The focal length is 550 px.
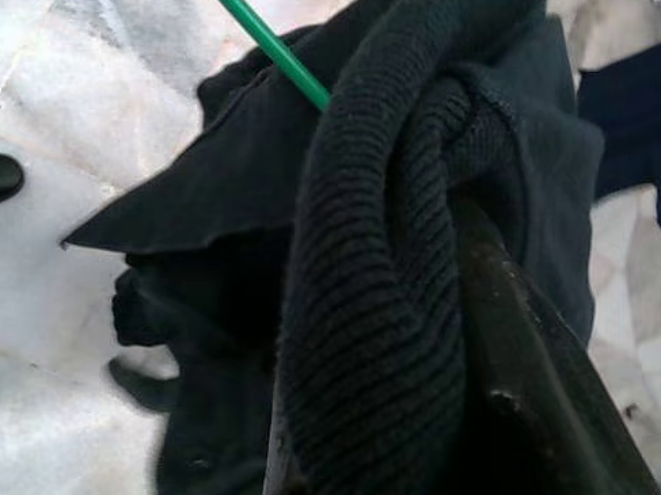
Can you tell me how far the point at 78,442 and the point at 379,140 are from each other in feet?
2.570

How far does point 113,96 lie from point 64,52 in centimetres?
8.8

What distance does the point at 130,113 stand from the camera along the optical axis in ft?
2.634

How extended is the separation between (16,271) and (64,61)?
0.995 feet

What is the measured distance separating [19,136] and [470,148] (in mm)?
804

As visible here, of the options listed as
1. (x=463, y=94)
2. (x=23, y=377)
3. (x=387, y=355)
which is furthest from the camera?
(x=23, y=377)

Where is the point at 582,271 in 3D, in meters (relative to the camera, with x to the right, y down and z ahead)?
(0.060, 0.006, 0.128)

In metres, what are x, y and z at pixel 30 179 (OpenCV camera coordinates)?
(-0.402, -0.091, 0.739)

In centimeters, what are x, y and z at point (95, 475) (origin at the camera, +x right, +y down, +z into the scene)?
(-30.5, 29.7, 72.5)

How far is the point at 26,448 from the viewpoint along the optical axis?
2.287 feet

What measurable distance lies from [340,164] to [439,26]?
3.2 cm

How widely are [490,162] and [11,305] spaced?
2.500 ft

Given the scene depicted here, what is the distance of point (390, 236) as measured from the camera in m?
0.063

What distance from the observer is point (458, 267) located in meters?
0.065

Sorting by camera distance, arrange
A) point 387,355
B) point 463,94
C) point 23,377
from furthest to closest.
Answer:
point 23,377 → point 463,94 → point 387,355

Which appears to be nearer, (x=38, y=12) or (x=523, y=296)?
(x=523, y=296)

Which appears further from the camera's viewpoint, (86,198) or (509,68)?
(86,198)

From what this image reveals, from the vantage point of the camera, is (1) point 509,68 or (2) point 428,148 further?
(1) point 509,68

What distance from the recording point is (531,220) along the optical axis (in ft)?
0.330

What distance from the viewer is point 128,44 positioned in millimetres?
814

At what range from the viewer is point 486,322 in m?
0.061

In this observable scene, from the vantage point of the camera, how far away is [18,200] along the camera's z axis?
2.396 feet

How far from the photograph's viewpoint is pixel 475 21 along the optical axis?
0.088 m
